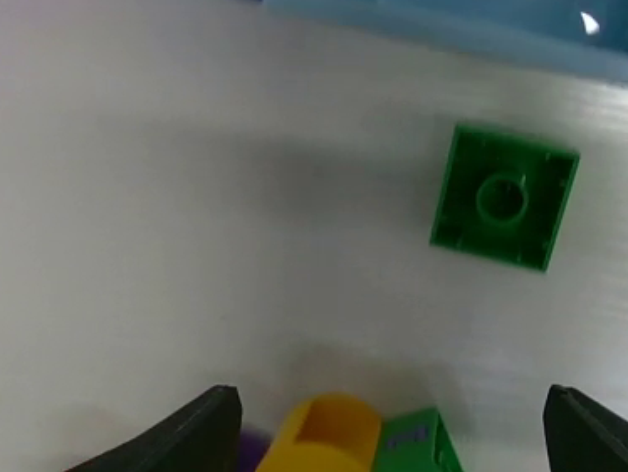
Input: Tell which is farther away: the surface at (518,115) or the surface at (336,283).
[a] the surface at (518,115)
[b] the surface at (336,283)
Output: b
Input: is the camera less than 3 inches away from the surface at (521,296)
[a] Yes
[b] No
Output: b
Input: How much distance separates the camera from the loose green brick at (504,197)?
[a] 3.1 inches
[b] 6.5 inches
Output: b
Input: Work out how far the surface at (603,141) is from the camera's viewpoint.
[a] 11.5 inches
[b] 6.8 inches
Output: b
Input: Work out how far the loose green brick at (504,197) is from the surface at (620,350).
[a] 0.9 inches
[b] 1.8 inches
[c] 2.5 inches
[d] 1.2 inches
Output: c
